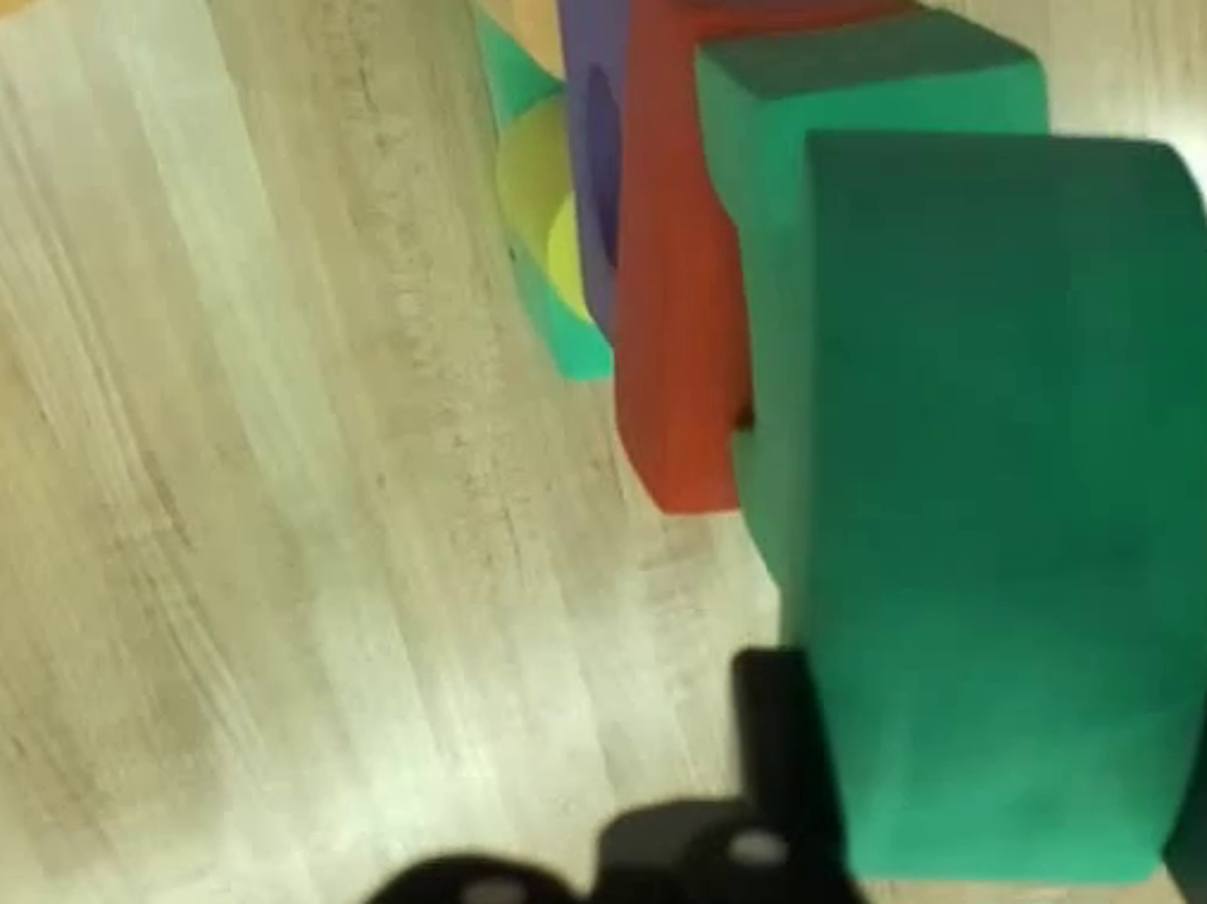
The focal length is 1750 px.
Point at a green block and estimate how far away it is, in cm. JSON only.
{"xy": [1012, 584], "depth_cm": 15.9}
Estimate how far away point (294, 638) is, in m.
0.57
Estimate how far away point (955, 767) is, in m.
0.16
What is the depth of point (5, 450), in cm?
51.9
